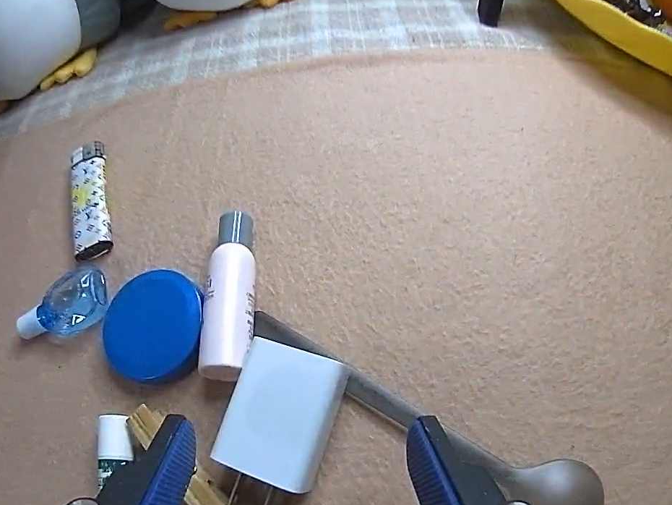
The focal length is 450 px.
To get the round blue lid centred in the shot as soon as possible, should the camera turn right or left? left
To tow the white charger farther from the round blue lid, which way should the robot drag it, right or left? right
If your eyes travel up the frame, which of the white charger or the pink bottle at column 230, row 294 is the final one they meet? the pink bottle
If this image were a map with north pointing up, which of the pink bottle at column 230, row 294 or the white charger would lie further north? the pink bottle
